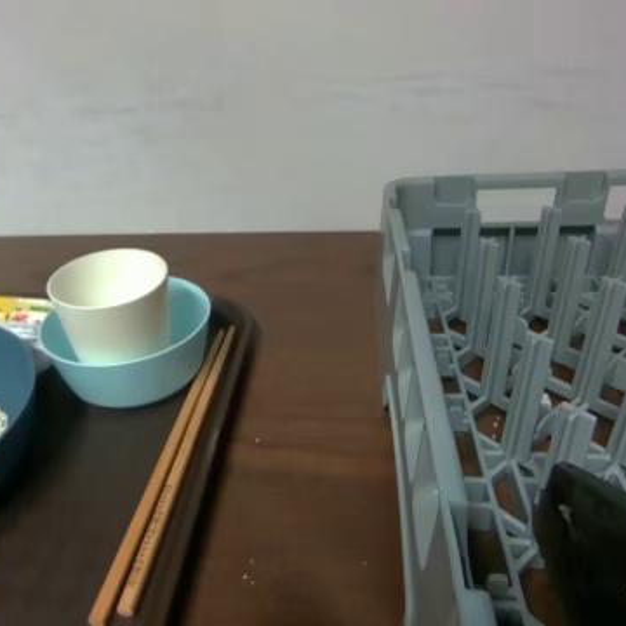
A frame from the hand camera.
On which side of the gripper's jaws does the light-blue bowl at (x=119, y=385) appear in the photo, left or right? left
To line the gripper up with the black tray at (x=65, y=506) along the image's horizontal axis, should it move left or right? left
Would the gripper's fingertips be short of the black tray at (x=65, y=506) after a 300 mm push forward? nope
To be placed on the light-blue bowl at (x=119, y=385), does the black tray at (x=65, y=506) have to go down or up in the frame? up
